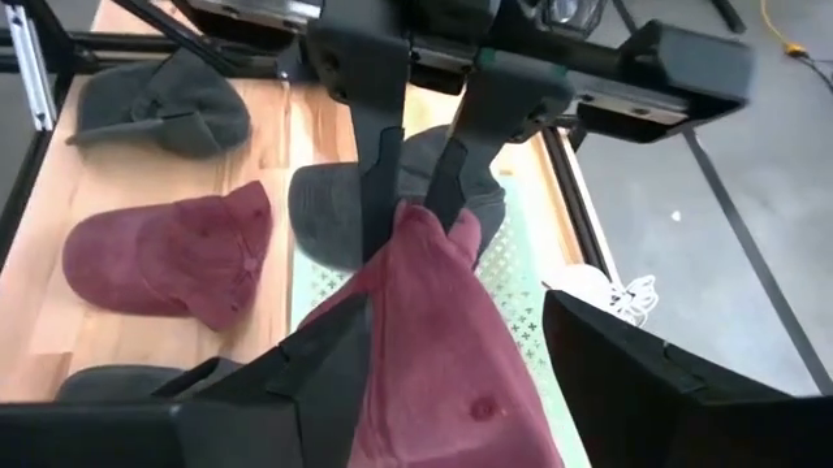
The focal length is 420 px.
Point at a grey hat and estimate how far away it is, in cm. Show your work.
Pixel: (165, 102)
Opposite edges: (81, 92), (246, 109)
Size in pixels = √((246 − 81)² + (109 − 92)²) = 166 px
True size ≈ 22.2 cm
Depth = focal length × true size ÷ size in pixels = 420 × 22.2 ÷ 166 = 56.2 cm
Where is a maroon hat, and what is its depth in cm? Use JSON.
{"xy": [160, 259], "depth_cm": 45.9}
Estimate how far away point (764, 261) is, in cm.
167.1
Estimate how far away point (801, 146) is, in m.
2.051
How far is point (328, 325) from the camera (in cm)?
8.2
